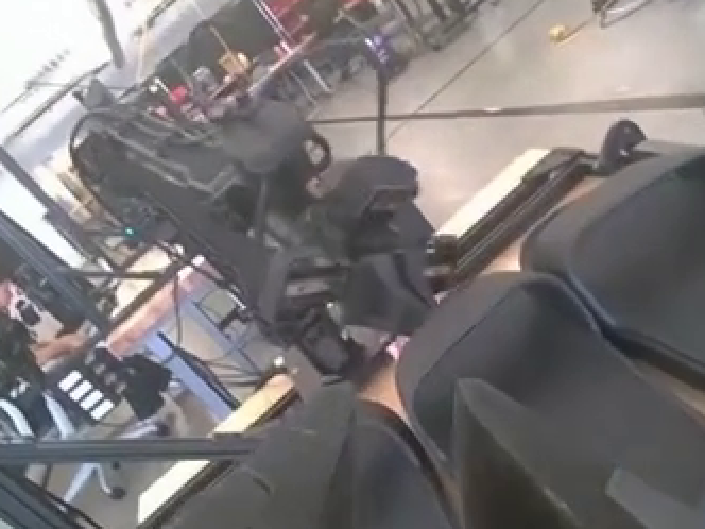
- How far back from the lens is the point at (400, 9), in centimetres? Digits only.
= 454.4
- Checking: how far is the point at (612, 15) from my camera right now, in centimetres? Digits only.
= 380.2
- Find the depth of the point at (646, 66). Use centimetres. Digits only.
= 306.8
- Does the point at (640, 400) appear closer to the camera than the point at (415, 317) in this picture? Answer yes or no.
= yes
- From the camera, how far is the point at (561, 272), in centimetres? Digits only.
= 29.8
